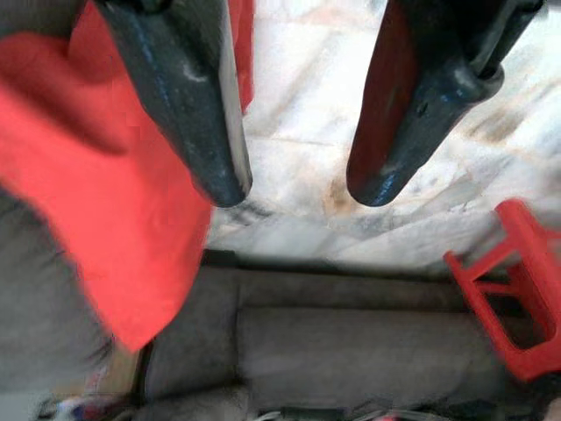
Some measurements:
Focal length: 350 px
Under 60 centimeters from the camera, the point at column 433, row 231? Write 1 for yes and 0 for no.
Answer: 0
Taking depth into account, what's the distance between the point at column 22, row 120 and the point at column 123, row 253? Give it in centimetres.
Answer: 11.7 centimeters
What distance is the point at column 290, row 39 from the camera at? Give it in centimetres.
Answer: 65.7 centimeters
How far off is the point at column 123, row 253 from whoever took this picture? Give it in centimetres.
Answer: 26.9 centimeters
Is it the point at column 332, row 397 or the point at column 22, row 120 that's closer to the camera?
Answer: The point at column 22, row 120
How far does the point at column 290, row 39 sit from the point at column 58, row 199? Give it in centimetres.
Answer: 56.8 centimeters
